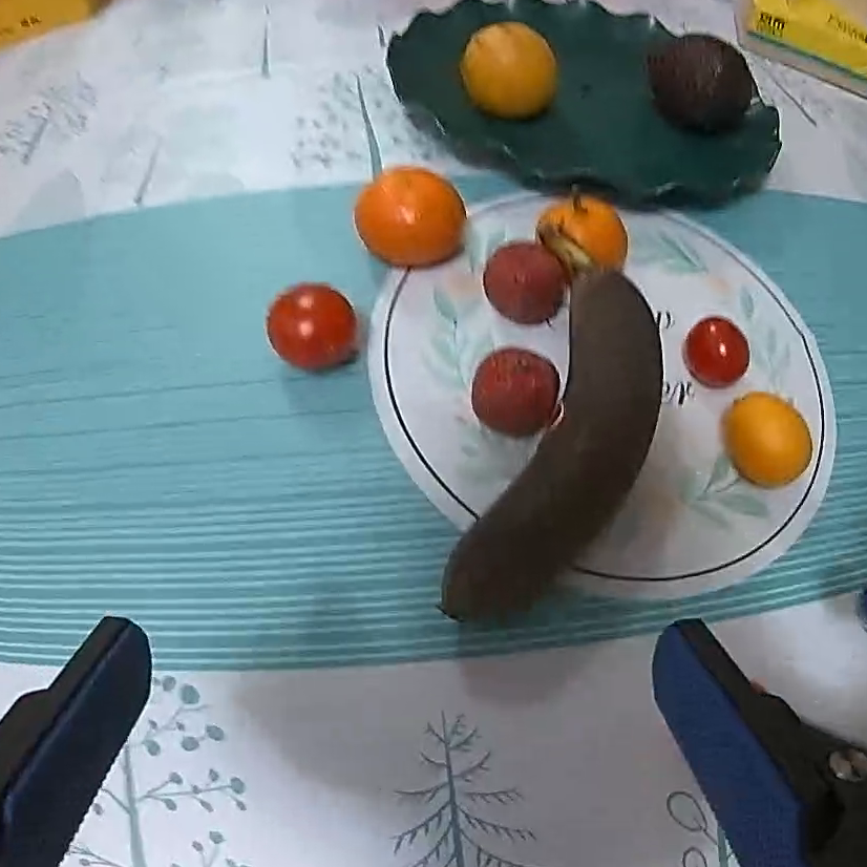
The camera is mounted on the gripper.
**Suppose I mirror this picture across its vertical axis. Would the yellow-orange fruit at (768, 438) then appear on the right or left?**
left

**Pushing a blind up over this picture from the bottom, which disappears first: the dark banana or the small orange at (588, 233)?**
the dark banana

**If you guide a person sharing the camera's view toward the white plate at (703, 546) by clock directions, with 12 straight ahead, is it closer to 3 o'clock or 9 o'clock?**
3 o'clock

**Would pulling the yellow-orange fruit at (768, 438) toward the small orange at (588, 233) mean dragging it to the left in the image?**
yes

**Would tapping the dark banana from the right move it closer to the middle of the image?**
yes

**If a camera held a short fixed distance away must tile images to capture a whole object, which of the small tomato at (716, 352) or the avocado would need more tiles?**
the avocado

